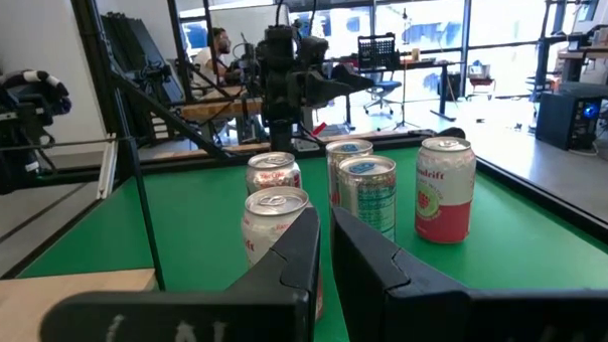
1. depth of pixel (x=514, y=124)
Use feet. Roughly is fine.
Roughly 13 feet from the viewpoint.
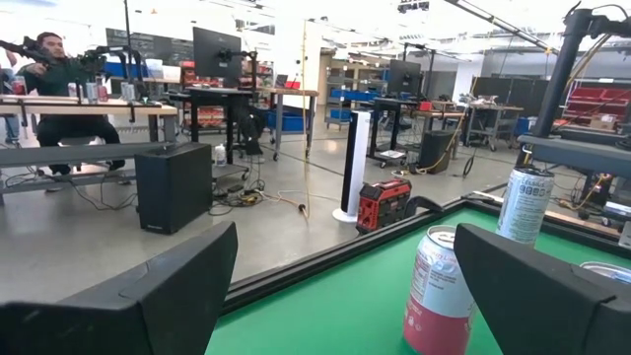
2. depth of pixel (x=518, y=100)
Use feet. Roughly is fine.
Roughly 15 feet from the viewpoint.
